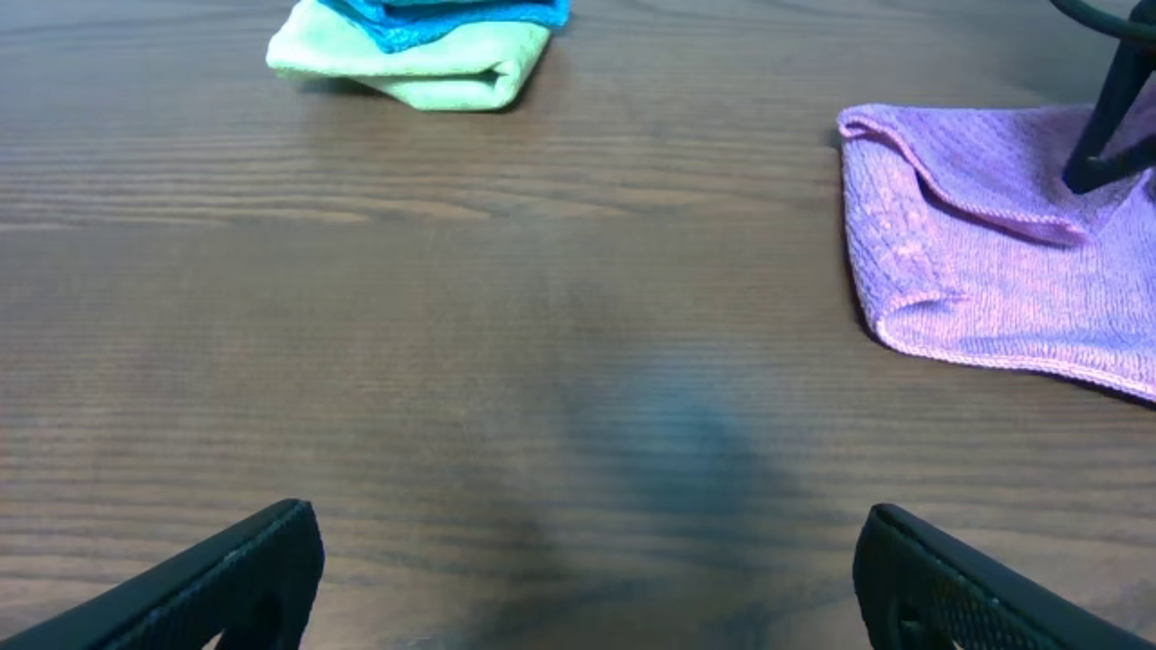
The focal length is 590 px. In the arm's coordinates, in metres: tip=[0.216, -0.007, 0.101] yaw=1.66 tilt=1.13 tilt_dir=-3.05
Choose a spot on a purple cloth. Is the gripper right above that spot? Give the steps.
Purple cloth: at (1005, 264)
Spot straight below the gripper: below the picture
Error right in the picture ≈ 0.205 m
Error up in the picture ≈ 0.166 m
Picture right, in the arm's axes = (cos(yaw), sin(yaw)) = (cos(1.66), sin(1.66)) = (-0.089, 0.996)
Picture up, in the arm's axes = (-sin(yaw), cos(yaw)) = (-0.996, -0.089)
Move = error right × picture right + error up × picture up = 0.205 × (-0.089, 0.996) + 0.166 × (-0.996, -0.089) = (-0.184, 0.189) m
Goal = tip + move = (0.216, -0.007) + (-0.184, 0.189) = (0.032, 0.182) m
Distance to move = √((-0.184)² + 0.189²) = 0.264 m
Lined up (within 0.02 m)? 0.264 ≥ 0.02, so no
